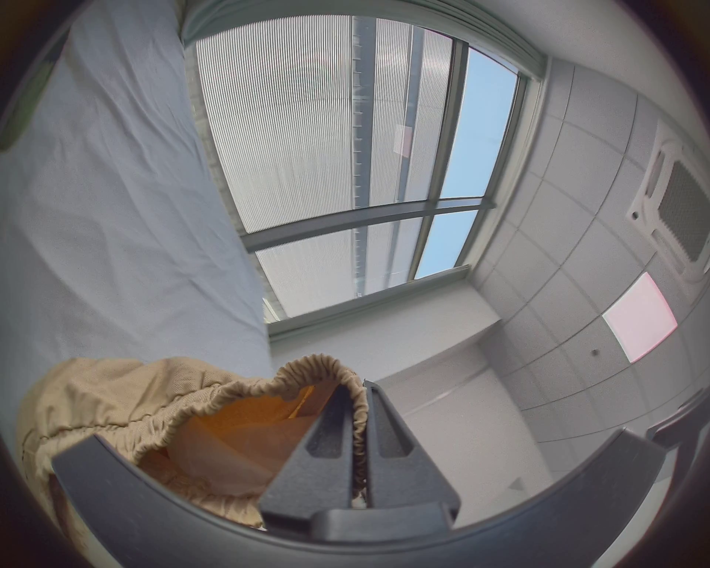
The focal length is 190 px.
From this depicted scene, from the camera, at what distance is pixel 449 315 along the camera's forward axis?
2293 millimetres

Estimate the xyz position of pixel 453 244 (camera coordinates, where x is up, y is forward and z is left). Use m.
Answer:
(0.524, 2.298, -1.281)

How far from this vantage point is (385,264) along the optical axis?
2.034 metres

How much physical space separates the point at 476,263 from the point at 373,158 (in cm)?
210.7

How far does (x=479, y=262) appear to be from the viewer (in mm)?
2415

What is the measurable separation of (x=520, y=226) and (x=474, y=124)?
120.2 centimetres

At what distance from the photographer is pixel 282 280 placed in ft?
5.343

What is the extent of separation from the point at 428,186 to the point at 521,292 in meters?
1.697

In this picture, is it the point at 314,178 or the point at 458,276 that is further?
the point at 458,276

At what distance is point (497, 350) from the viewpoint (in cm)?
241.3

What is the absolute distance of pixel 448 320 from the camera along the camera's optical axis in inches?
88.70

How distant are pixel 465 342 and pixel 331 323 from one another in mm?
1786

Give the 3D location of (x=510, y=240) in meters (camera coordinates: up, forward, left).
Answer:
(0.516, 1.850, -1.843)

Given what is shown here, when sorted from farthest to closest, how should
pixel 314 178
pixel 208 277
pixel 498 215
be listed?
pixel 498 215, pixel 314 178, pixel 208 277

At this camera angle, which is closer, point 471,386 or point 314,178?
point 314,178

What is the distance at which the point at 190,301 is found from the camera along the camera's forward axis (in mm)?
475

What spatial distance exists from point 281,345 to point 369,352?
3.105ft

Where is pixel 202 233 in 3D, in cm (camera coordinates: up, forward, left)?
(20.7, 63.8, 61.7)

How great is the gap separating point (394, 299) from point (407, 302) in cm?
19.3

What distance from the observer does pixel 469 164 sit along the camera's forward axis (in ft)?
4.977

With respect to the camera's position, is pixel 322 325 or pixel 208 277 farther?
pixel 322 325

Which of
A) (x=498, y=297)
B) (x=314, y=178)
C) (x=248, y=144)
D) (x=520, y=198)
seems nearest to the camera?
(x=248, y=144)

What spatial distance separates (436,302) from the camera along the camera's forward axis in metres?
2.400
